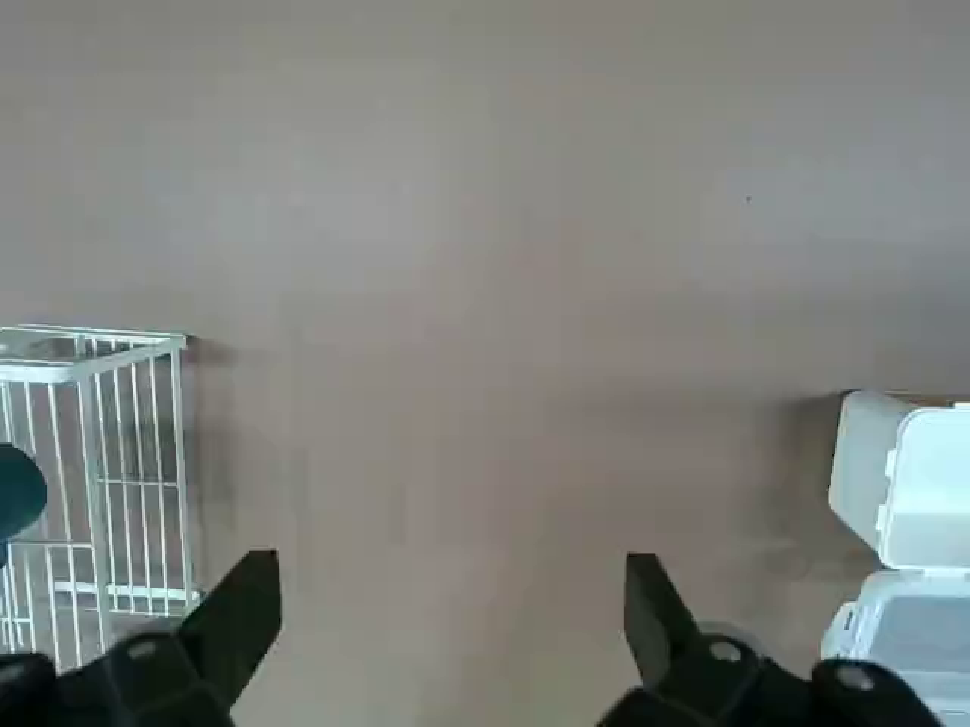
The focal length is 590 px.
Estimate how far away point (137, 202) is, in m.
0.582
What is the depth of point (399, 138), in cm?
56.0
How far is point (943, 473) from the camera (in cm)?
48.5
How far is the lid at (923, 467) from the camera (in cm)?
51.7
